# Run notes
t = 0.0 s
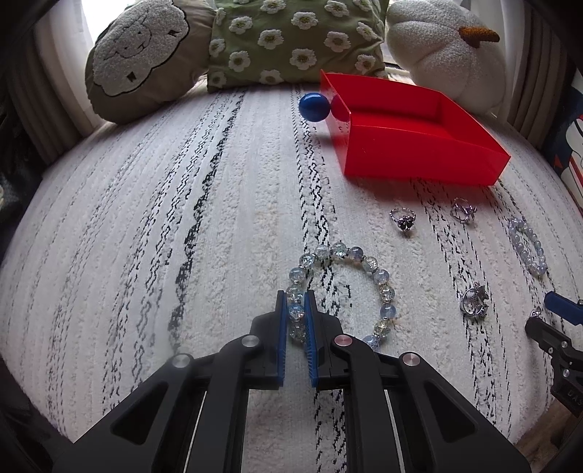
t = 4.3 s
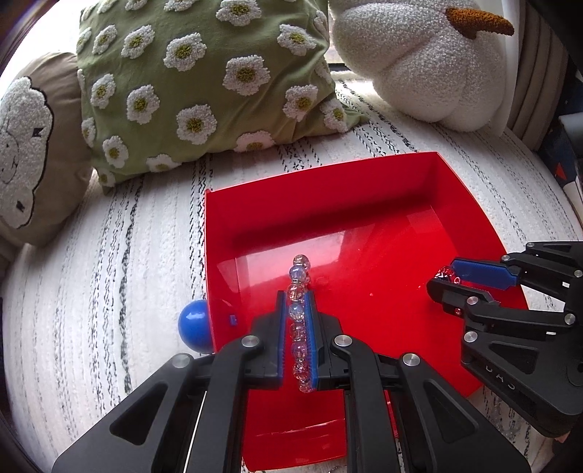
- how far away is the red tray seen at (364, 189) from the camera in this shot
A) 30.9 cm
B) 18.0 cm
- B) 18.0 cm
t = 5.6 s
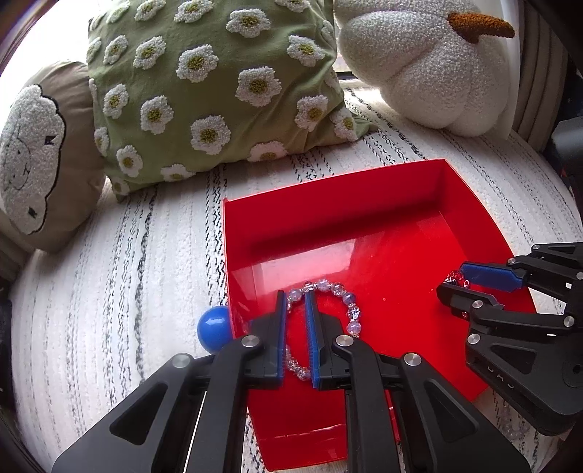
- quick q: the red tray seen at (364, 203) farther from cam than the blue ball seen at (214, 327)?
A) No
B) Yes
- B) Yes
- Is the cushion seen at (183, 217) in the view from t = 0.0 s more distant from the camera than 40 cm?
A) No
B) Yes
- A) No
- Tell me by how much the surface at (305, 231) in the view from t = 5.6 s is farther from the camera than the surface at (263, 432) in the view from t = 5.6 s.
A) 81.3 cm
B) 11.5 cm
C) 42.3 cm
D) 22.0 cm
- B) 11.5 cm
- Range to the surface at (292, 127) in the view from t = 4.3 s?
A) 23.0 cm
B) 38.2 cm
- A) 23.0 cm
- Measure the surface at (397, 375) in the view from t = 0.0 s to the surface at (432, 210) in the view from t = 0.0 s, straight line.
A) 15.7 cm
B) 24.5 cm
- A) 15.7 cm
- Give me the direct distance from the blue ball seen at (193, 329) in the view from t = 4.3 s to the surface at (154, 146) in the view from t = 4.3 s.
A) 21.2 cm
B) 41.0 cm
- A) 21.2 cm
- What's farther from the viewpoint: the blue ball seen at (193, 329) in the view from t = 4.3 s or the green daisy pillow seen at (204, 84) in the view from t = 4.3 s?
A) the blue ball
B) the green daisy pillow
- B) the green daisy pillow
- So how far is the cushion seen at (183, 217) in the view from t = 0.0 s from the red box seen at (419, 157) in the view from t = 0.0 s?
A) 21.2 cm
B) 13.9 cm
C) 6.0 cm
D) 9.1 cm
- A) 21.2 cm
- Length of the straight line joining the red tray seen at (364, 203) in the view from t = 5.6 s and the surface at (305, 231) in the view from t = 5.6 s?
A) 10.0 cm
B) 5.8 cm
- B) 5.8 cm
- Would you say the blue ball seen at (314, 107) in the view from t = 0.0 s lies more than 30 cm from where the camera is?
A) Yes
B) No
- B) No
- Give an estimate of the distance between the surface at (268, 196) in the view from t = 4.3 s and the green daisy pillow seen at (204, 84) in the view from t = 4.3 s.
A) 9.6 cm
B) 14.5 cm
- B) 14.5 cm
